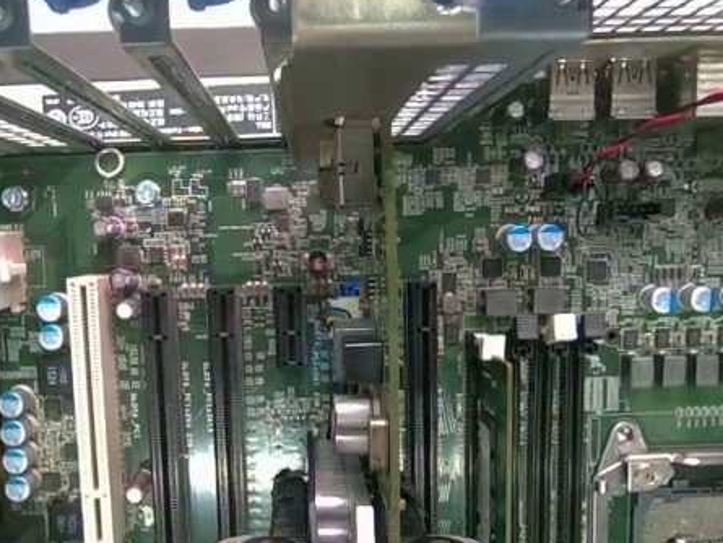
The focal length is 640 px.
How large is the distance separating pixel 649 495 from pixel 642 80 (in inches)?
5.11

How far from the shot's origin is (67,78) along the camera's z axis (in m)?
0.112

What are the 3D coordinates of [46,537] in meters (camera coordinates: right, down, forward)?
(-0.102, 0.086, 0.196)

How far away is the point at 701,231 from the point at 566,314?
0.059 metres

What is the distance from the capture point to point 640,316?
0.698 ft

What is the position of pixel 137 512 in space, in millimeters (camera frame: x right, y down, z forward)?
(-73, 78, 199)

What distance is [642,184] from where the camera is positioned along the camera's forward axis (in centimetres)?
21.0

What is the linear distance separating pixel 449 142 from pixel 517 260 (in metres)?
0.043

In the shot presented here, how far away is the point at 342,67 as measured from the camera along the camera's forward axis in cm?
9.9

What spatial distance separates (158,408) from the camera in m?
0.198

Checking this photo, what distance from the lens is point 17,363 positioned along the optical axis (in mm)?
195

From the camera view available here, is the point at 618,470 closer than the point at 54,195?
No

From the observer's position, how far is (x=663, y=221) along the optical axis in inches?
8.33

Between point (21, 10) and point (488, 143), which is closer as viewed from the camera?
point (21, 10)

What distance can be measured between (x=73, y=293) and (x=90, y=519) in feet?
0.229

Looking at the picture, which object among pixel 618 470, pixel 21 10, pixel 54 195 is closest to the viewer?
pixel 21 10

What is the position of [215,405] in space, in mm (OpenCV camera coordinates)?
(-47, 43, 200)

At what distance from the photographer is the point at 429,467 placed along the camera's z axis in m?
0.204

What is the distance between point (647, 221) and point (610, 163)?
22 mm

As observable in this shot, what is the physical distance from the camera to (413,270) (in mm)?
205

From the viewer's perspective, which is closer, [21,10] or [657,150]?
[21,10]

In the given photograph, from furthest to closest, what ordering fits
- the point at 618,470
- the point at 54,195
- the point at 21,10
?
the point at 618,470
the point at 54,195
the point at 21,10

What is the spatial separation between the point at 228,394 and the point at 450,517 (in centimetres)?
8.3
